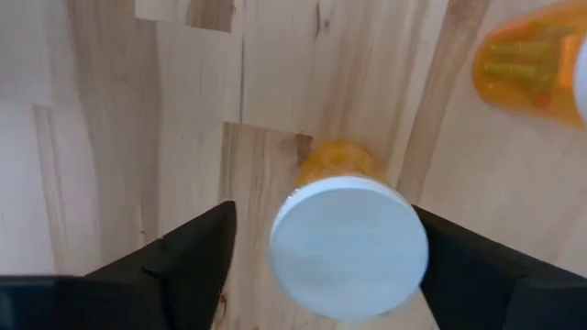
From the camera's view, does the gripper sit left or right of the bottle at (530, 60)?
left
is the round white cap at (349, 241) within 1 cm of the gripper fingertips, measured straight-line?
nope
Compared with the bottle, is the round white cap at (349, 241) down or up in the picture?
down
